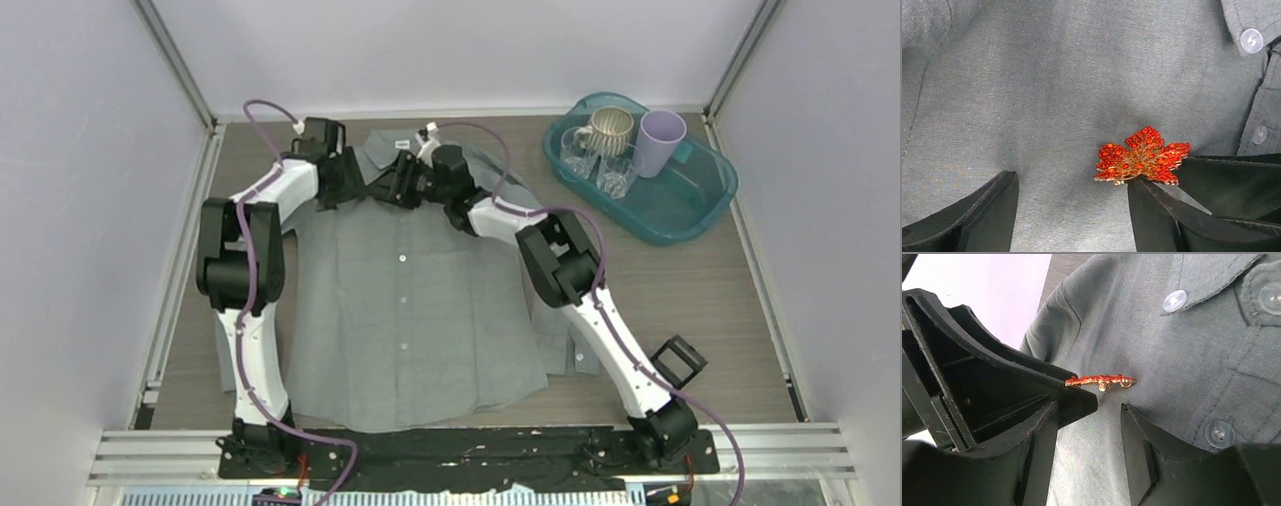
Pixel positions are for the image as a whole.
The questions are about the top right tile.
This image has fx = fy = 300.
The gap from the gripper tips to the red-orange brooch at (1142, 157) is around 37 mm.
